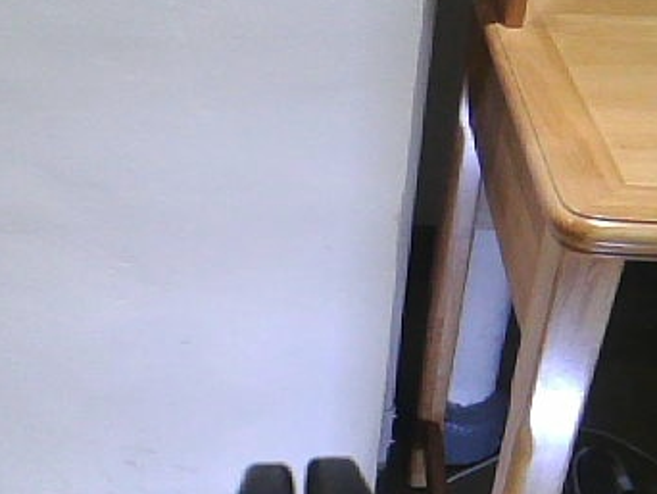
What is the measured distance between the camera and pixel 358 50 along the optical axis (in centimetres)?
78.7

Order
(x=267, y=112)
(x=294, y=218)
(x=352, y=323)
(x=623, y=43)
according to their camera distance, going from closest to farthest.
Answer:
(x=623, y=43) < (x=267, y=112) < (x=294, y=218) < (x=352, y=323)

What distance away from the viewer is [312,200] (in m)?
0.86

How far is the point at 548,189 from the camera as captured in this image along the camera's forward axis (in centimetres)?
56.9

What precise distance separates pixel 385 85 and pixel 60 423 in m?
0.52

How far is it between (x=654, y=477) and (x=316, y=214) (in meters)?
0.81

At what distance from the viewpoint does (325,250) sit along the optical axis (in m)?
0.89

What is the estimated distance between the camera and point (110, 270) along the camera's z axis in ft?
2.97

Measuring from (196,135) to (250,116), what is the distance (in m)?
0.05

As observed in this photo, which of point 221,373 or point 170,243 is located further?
point 221,373

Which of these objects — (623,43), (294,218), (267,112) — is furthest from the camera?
(294,218)

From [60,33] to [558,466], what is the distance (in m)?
0.51

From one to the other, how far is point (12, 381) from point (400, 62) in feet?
1.72

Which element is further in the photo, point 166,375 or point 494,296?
point 494,296

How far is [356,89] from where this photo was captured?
805 millimetres

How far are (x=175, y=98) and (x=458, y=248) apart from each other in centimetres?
44.9

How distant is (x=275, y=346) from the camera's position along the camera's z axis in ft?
3.14

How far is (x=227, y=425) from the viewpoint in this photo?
1018 mm

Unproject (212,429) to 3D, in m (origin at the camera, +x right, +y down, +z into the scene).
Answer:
(-0.126, 0.198, 1.019)

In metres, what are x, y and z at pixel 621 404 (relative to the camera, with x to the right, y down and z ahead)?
(0.468, 0.253, 1.534)

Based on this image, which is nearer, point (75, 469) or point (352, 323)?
point (352, 323)

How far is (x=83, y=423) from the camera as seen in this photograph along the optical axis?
1.02 m

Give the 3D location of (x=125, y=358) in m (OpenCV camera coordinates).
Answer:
(-0.208, 0.115, 0.966)
